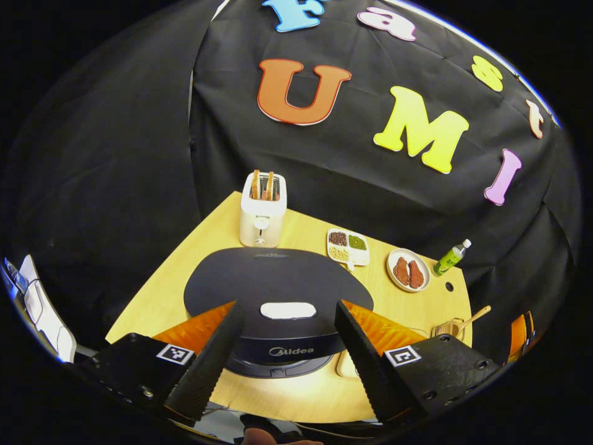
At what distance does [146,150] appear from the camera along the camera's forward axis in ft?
1.639

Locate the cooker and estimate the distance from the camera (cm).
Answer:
(278, 358), 13.3 cm

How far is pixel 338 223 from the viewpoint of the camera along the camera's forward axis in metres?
0.809

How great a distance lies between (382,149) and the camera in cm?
59.0

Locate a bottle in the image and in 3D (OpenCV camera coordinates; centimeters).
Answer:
[450, 258], at (54.0, 13.9, 52.5)

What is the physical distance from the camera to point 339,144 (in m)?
0.614

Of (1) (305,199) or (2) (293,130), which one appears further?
(1) (305,199)

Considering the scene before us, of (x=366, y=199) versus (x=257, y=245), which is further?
(x=366, y=199)

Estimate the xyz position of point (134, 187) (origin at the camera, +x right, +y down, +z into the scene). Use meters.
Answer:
(-0.592, -0.148, 0.532)

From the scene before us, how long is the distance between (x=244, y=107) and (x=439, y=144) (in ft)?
2.322

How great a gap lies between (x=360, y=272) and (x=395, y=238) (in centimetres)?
36.5

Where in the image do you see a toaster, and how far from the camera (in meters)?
[262,213], 0.451 meters

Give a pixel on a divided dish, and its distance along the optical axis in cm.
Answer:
[347, 245], 62.2 cm

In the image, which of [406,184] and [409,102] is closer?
[409,102]

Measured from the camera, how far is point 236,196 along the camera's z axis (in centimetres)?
70.8

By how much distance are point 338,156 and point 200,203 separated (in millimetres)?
676

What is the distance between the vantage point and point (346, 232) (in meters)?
0.674

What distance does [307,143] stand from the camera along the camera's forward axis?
632 millimetres

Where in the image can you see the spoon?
(477,316)

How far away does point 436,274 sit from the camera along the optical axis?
1.901 feet

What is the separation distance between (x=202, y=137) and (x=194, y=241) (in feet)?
1.625

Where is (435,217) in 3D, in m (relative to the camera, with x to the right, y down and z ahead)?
(0.587, -0.025, 0.687)

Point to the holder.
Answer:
(446,327)
